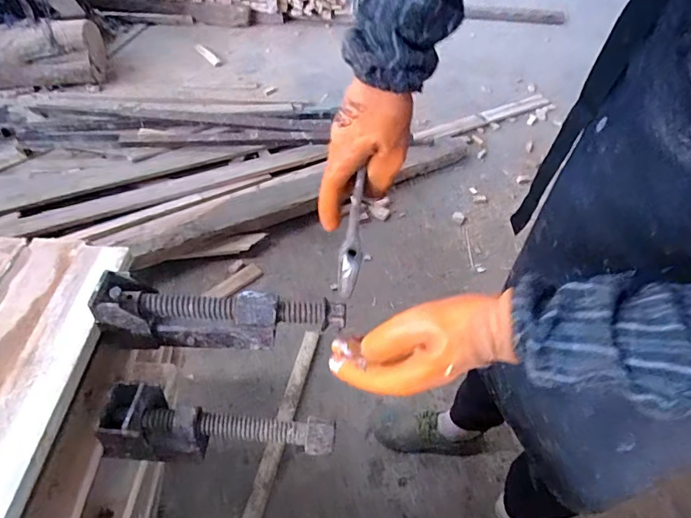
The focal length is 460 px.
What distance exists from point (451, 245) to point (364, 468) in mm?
743

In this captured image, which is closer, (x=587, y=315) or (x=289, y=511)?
(x=587, y=315)

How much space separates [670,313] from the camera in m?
0.296

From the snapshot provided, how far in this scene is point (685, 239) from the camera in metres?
0.439

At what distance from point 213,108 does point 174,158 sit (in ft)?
1.386

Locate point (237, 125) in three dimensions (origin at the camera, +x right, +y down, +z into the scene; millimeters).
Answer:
(-418, -510, 1786)

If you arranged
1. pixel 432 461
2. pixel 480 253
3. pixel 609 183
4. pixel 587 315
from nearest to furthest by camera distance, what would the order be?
pixel 587 315
pixel 609 183
pixel 432 461
pixel 480 253

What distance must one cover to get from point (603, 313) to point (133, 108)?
1.924 m

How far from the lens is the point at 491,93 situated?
7.386 ft

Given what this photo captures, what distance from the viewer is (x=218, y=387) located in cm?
105.8

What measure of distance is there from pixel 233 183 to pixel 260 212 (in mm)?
211

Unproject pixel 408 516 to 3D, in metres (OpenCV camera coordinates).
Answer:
(0.122, 0.503, 0.901)

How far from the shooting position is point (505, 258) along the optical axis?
1.410 metres

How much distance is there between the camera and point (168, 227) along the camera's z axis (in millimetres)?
1314

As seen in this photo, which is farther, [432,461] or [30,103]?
[30,103]

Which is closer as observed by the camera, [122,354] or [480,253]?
[122,354]

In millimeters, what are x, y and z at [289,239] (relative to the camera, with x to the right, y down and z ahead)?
(-174, -60, 1435)

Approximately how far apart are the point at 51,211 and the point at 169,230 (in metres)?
0.400

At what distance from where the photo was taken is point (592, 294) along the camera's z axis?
32.9 centimetres

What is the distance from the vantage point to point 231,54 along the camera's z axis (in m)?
2.397

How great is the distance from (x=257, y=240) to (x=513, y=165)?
1.052 meters

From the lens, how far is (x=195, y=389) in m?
1.035

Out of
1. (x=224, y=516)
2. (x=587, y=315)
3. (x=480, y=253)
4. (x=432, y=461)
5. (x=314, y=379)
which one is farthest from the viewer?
(x=480, y=253)
